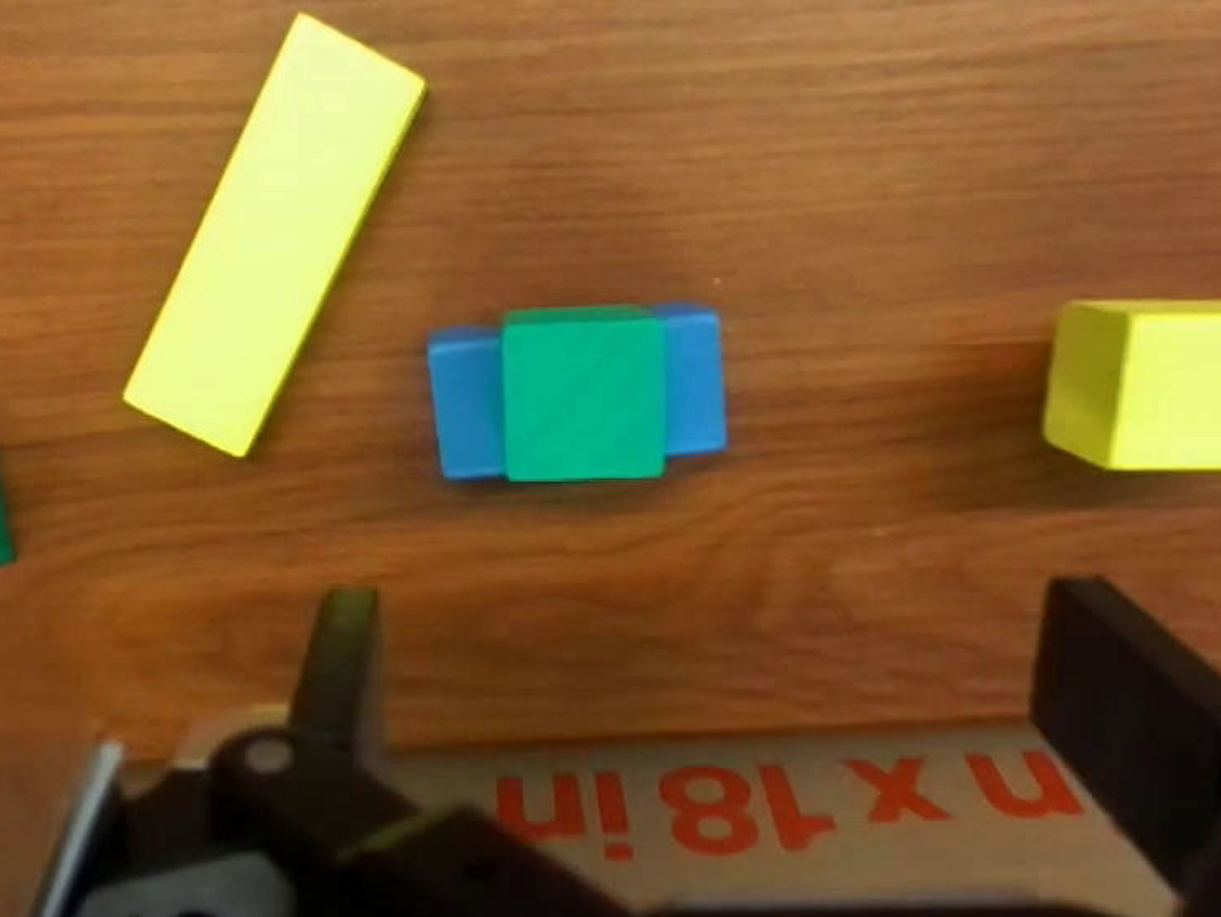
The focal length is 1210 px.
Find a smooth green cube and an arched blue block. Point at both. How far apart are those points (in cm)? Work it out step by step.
Smooth green cube: pixel (584, 394), depth ≈ 22.4 cm
Arched blue block: pixel (697, 379), depth ≈ 24.9 cm
Difference in the image plane ≈ 2.5 cm
Depth difference = 24.9 - 22.4 = 2.5 cm
Straight-line distance = √(difference in the image plane² + depth difference²) = √(2.5² + 2.5²) = 3.5 cm
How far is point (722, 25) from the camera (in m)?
0.262
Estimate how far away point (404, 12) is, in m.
0.260
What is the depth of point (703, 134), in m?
0.268
